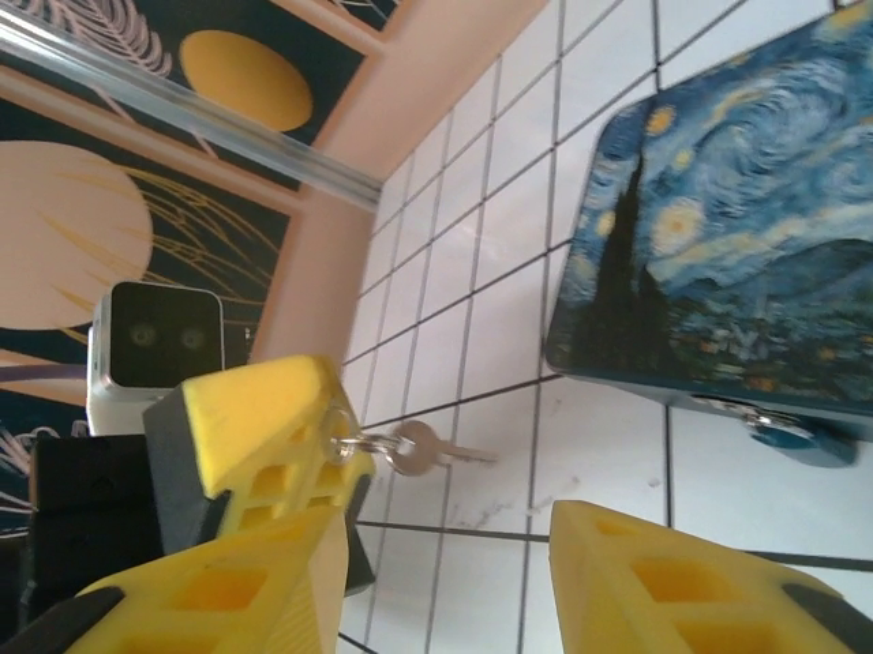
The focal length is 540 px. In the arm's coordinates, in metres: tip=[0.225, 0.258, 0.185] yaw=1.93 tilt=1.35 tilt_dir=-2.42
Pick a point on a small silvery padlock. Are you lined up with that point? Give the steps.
Small silvery padlock: at (767, 425)
Going straight down, the gripper lands: right of the picture
Gap right in the picture ~ -0.003 m
Gap up in the picture ~ 0.059 m
Picture right, in the arm's axes = (cos(yaw), sin(yaw)) = (cos(1.93), sin(1.93)) = (-0.352, 0.936)
Picture up, in the arm's axes = (-sin(yaw), cos(yaw)) = (-0.936, -0.352)
Move = gap right * picture right + gap up * picture up = -0.003 * (-0.352, 0.936) + 0.059 * (-0.936, -0.352) = (-0.054, -0.024) m
Goal = tip + move = (0.225, 0.258) + (-0.054, -0.024) = (0.171, 0.234) m
Length of the move = sqrt((-0.054)**2 + (-0.024)**2) = 0.059 m
Lined up (within 0.02 m)? 0.059 >= 0.02, so no
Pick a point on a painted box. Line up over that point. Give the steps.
Painted box: at (737, 258)
Going straight down, the gripper lands: right of the picture
Gap right in the picture ~ 0.026 m, after correcting for the viewing angle (in raw pixels, the point is left of the landing spot)
Gap up in the picture ~ 0.096 m
Picture right, in the arm's axes = (cos(yaw), sin(yaw)) = (cos(1.93), sin(1.93)) = (-0.352, 0.936)
Picture up, in the arm's axes = (-sin(yaw), cos(yaw)) = (-0.936, -0.352)
Move = gap right * picture right + gap up * picture up = 0.026 * (-0.352, 0.936) + 0.096 * (-0.936, -0.352) = (-0.099, -0.009) m
Goal = tip + move = (0.225, 0.258) + (-0.099, -0.009) = (0.126, 0.249) m
Length of the move = sqrt((-0.099)**2 + (-0.009)**2) = 0.099 m
Lined up already (within 0.02 m)? 0.099 >= 0.02, so no
